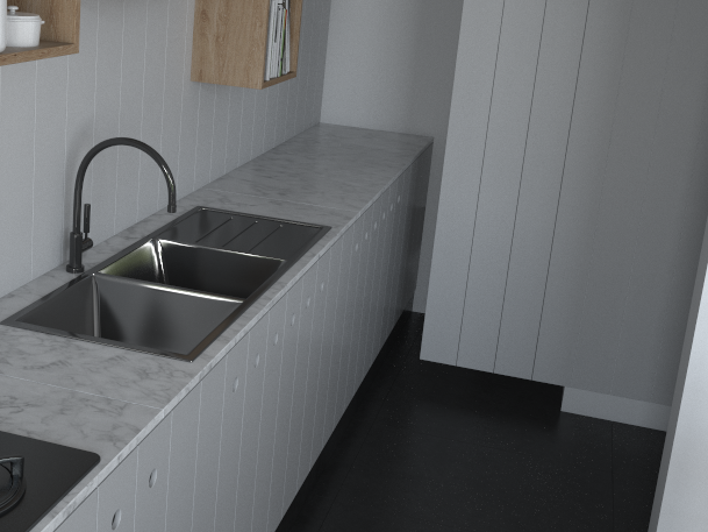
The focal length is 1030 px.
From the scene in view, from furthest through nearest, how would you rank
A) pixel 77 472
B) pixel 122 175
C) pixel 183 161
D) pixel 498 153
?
pixel 498 153 → pixel 183 161 → pixel 122 175 → pixel 77 472

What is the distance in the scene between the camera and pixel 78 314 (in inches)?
97.8

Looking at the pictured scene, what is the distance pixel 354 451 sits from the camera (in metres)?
3.74

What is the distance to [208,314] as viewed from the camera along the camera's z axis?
250 centimetres

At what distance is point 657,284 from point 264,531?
1.95 meters

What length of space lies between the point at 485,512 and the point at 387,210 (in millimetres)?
1186

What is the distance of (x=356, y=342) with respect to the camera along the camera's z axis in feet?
12.4

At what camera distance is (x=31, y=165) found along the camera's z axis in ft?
7.82

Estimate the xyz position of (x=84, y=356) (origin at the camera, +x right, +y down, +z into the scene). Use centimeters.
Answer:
(-55, 19, 209)

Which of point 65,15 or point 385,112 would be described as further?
point 385,112

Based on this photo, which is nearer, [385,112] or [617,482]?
[617,482]

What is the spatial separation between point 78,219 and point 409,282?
257cm

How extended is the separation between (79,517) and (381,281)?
2577mm

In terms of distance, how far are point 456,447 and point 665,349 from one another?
0.93 metres

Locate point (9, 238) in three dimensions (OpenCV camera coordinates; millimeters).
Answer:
(-801, -64, 2343)

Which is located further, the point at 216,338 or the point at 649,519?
the point at 649,519

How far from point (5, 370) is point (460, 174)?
2437 mm

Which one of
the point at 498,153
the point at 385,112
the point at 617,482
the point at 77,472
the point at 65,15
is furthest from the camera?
the point at 385,112

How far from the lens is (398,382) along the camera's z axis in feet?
14.3

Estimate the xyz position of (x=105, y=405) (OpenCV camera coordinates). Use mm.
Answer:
(-460, 258, 1892)

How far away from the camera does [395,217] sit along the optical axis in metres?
4.20

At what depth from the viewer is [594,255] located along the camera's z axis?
13.3 ft

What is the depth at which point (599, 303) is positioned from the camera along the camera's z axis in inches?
162
